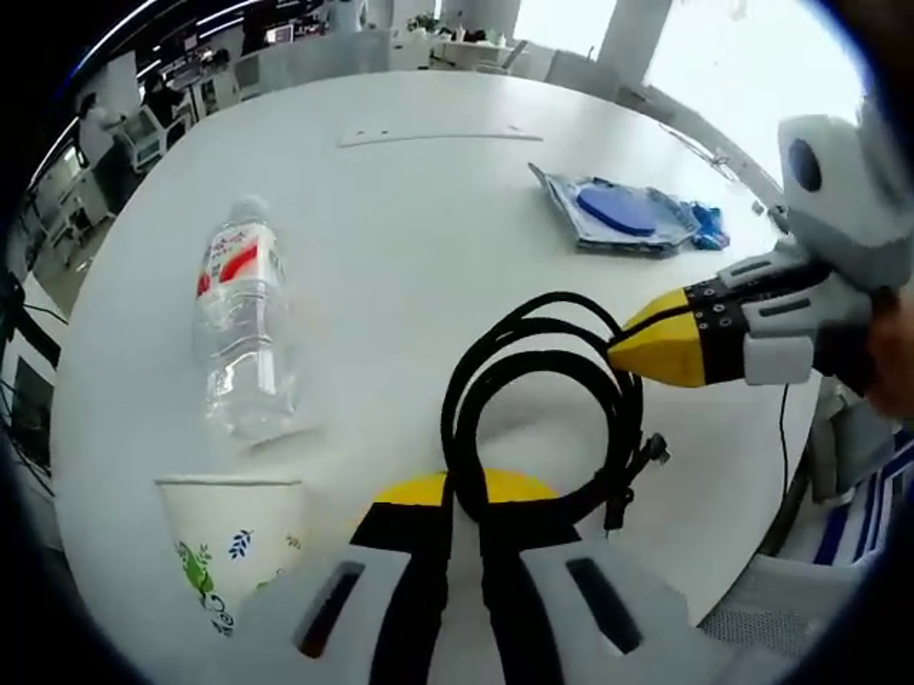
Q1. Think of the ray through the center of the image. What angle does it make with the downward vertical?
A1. around 30°

